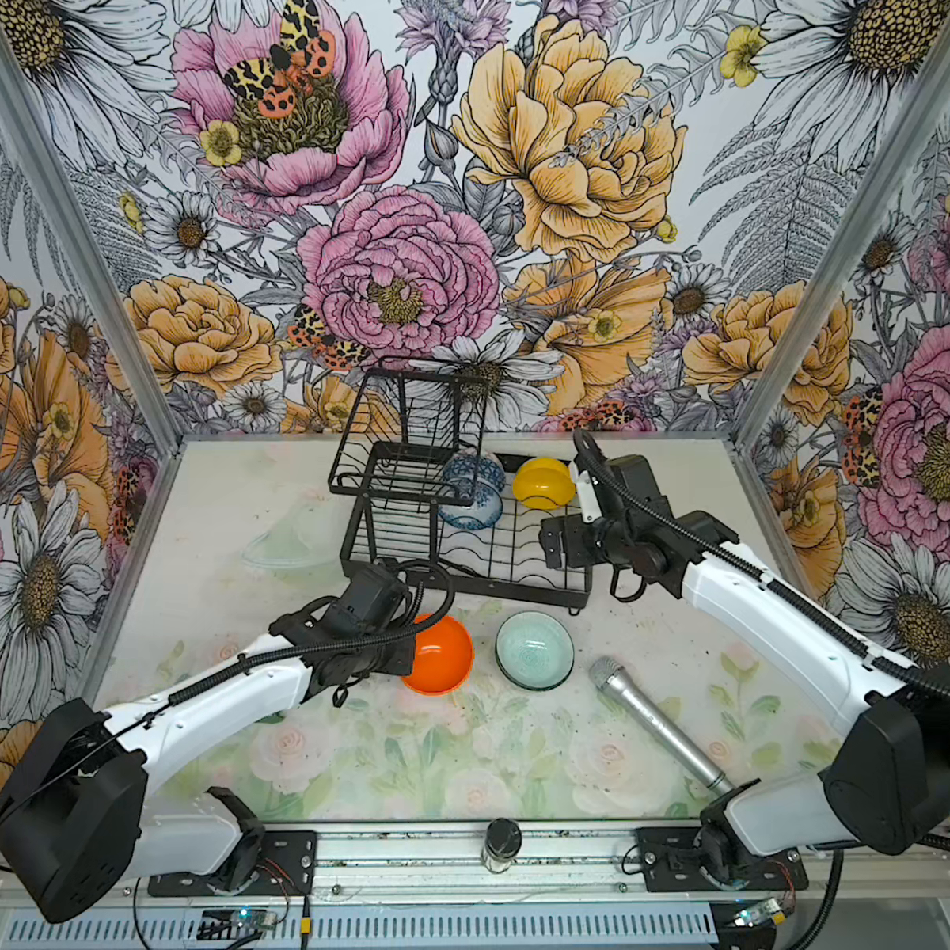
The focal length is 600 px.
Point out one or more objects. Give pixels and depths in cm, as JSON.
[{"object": "small black knob", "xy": [503, 836], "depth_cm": 68.6}, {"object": "silver microphone", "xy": [608, 671], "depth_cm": 87.9}]
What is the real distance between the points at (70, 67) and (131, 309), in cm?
35.8
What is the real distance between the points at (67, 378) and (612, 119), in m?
0.888
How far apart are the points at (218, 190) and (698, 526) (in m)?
0.822
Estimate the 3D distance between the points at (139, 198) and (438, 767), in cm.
94.2
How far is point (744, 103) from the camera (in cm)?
82.2
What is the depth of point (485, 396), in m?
1.212
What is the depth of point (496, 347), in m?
1.117
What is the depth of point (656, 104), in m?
0.825
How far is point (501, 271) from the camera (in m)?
1.003
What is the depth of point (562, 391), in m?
1.191
